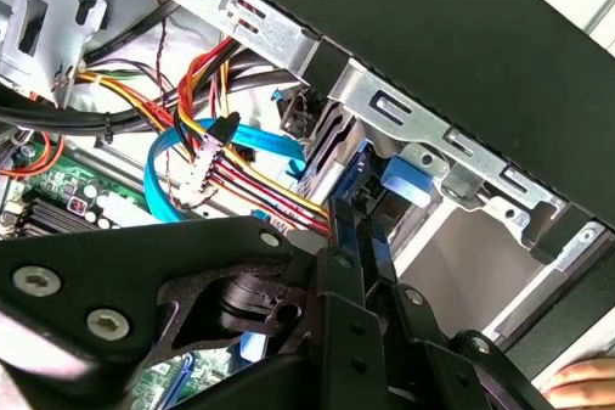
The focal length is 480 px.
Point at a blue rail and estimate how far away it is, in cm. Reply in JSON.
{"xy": [406, 178], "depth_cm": 15.3}
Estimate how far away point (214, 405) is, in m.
0.074
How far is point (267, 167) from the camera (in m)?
0.305
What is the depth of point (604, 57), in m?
0.125
